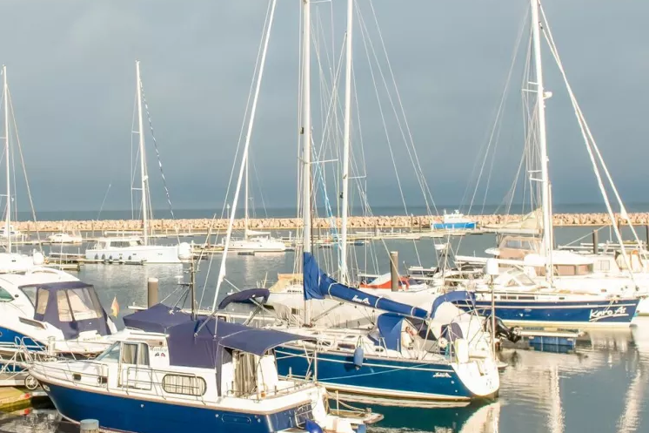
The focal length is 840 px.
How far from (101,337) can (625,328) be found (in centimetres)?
2903

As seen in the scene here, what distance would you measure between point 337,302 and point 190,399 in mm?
10941

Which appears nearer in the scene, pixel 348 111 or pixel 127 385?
pixel 127 385

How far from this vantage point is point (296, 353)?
84.4ft

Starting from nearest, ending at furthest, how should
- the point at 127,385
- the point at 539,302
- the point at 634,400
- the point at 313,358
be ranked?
the point at 127,385
the point at 313,358
the point at 634,400
the point at 539,302

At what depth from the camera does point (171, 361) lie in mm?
17520

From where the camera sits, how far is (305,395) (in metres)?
17.8

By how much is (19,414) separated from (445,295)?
547 inches

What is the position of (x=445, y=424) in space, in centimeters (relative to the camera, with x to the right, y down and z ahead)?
(334, 593, 2505)

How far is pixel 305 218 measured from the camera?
2491cm

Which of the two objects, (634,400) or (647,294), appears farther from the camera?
(647,294)

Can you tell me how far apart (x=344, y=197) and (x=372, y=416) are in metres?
23.4

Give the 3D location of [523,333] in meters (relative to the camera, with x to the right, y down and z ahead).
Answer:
(8.72, 5.25, 40.08)

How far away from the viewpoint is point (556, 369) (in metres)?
34.0

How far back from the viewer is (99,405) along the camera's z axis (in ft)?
59.4

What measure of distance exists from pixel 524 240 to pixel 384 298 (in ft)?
86.7

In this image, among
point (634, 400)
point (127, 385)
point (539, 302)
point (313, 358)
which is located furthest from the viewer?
point (539, 302)

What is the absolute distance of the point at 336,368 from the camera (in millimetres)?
25763

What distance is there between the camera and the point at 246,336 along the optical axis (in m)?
17.3

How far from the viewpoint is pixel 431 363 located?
994 inches

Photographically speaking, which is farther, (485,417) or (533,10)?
(533,10)

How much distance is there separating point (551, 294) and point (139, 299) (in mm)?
25854

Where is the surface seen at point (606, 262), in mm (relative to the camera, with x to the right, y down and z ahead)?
(13846, 2309, 45322)
